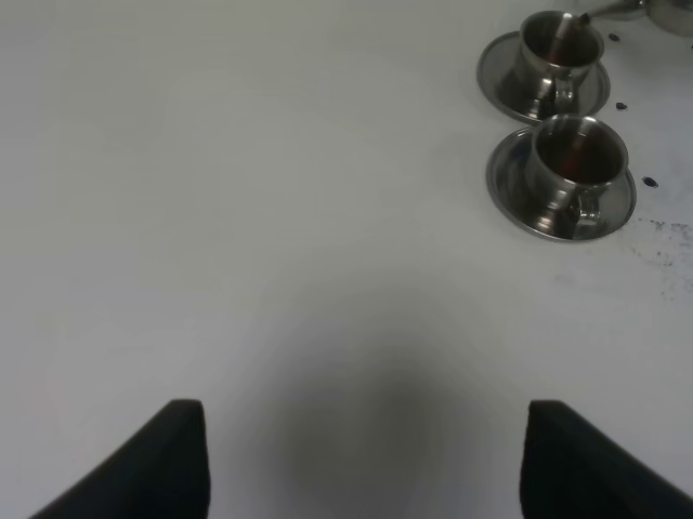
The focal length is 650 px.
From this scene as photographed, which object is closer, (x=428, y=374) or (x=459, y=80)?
(x=428, y=374)

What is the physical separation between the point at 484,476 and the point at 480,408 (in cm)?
4.0

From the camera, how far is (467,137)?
520 millimetres

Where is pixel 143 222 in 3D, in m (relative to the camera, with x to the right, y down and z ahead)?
(-0.142, -0.028, 0.449)

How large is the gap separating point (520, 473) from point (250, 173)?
0.40m

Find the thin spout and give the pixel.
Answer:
[610, 10]

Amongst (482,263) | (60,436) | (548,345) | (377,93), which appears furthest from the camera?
(377,93)

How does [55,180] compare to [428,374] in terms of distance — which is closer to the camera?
[428,374]

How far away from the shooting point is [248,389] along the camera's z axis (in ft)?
1.27

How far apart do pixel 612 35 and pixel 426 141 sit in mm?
232

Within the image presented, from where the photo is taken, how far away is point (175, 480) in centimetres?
9.0

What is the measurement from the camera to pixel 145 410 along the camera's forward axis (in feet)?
1.23

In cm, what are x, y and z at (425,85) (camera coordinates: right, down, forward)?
(6.1, -14.8, 54.9)

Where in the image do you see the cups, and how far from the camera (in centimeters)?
(573, 158), 45.9 centimeters

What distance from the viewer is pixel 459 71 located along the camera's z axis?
0.56m

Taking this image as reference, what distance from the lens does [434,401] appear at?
1.288 feet

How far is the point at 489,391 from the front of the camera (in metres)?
0.40

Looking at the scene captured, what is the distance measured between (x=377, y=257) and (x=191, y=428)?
34.7 cm

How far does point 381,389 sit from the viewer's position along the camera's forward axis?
1.291ft
